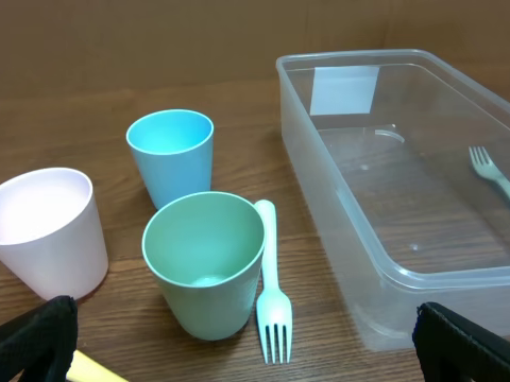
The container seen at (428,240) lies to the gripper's right.
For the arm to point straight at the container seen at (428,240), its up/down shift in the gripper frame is 0.105 metres down.
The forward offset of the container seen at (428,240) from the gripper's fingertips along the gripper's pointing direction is 0.192 metres.
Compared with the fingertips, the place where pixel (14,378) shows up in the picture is lower.
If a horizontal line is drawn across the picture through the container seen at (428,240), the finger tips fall below it.
